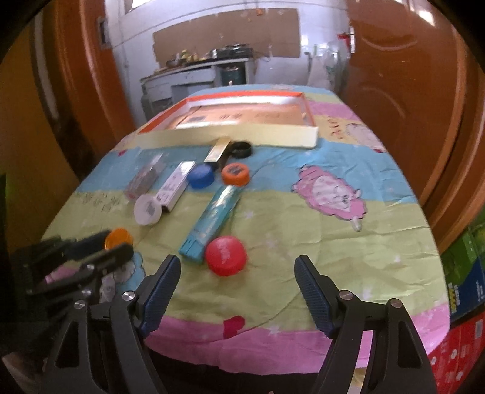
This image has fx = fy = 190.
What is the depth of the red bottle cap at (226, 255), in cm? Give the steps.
Physical size ≈ 2.9 cm
Edges: (207, 263), (244, 248)
Apparent size = √((244 − 207)² + (263 − 248)²) = 40 px
Depth = focal length × physical size ÷ apparent size = 190 × 2.9 ÷ 40 = 13.8 cm
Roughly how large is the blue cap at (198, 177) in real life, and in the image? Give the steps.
Physical size ≈ 3.1 cm
Edges: (189, 183), (212, 169)
Apparent size = √((212 − 189)² + (183 − 169)²) = 27 px
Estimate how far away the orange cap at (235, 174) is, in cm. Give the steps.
Physical size ≈ 2.9 cm
Edges: (221, 174), (249, 174)
Apparent size = 249 − 221 = 28 px
Depth = focal length × physical size ÷ apparent size = 190 × 2.9 ÷ 28 = 19.7 cm
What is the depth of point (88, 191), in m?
0.23
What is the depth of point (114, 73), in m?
0.27
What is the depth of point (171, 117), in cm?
37.2
